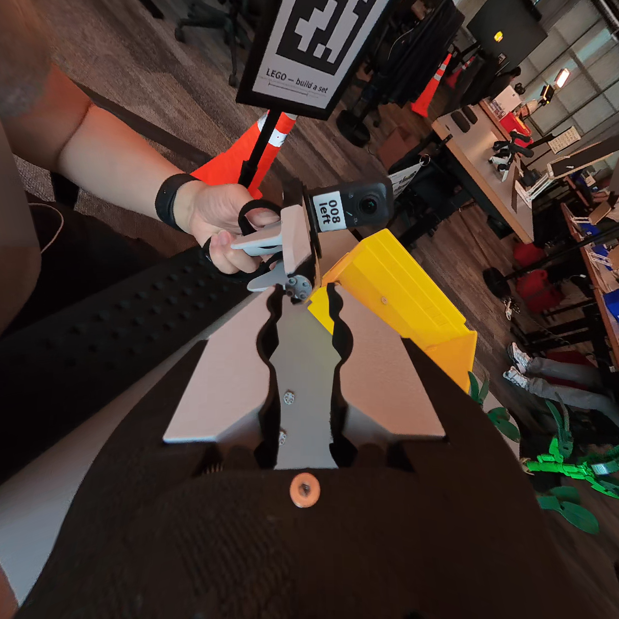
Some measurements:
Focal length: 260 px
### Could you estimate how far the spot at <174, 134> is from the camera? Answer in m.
1.38 metres

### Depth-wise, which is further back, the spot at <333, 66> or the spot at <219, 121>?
the spot at <219, 121>

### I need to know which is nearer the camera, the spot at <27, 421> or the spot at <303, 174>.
the spot at <27, 421>

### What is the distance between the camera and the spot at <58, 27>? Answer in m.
1.26 metres

